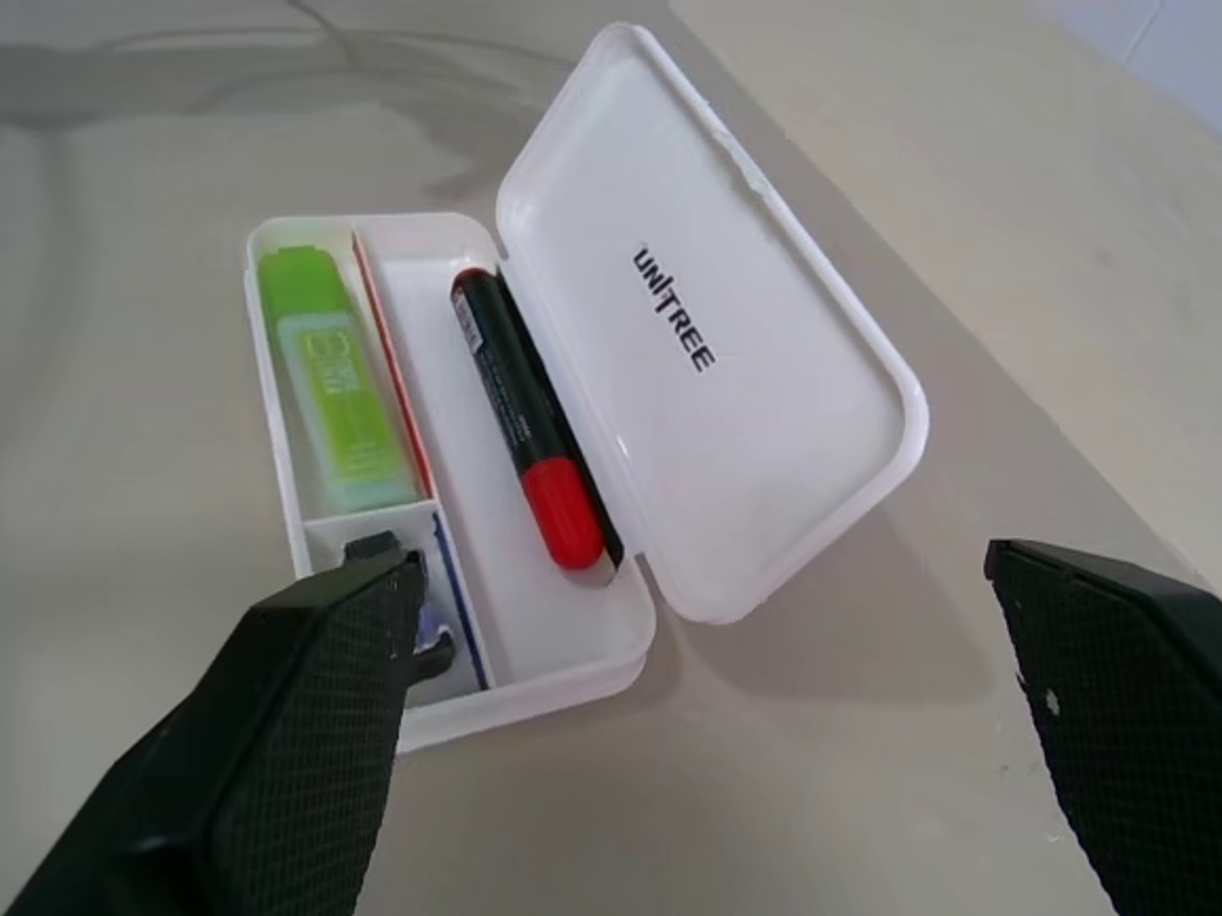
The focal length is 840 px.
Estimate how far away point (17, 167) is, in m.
0.323
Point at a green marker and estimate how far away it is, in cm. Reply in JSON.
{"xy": [313, 328], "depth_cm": 27.5}
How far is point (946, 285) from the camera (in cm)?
43.3
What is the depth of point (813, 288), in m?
0.224
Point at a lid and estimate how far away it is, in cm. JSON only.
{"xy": [746, 412], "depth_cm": 23.6}
